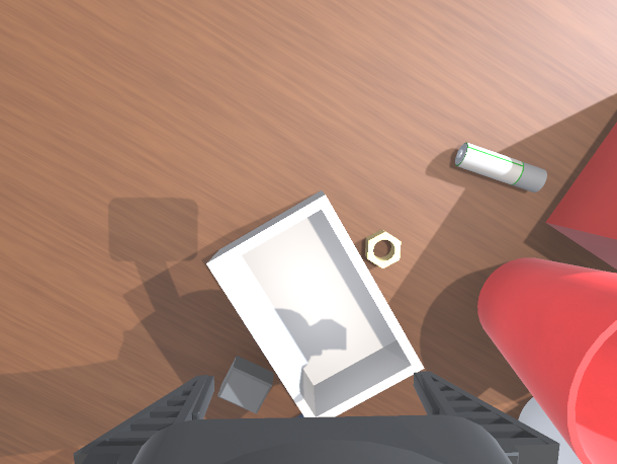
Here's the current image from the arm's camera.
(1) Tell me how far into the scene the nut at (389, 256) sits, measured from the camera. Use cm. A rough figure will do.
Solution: It's roughly 25 cm from the lens.
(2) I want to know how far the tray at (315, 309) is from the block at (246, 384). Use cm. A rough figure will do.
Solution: That's roughly 6 cm.
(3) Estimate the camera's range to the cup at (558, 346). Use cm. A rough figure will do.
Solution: The depth is 17 cm.
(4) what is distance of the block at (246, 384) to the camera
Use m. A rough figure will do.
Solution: Depth: 0.25 m.
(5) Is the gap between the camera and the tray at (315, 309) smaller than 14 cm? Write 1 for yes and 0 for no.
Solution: 0
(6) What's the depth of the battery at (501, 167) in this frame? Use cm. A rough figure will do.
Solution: The camera is 24 cm from the battery at (501, 167).
